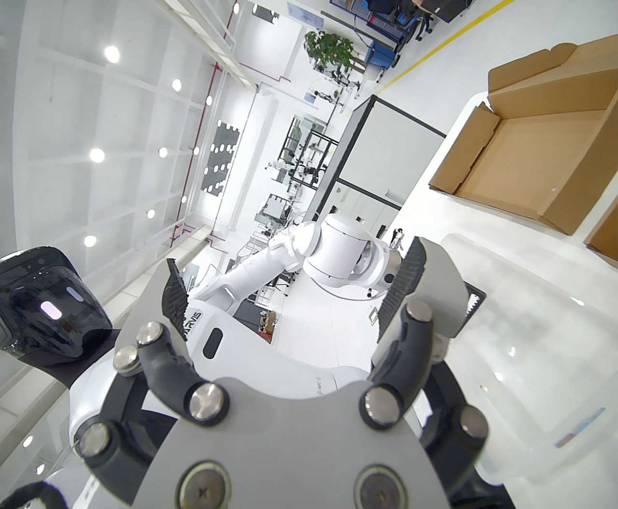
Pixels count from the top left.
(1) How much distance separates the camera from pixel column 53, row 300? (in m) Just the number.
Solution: 0.39
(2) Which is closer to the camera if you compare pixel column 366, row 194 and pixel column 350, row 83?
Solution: pixel column 366, row 194
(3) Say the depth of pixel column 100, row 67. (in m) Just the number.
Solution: 2.66
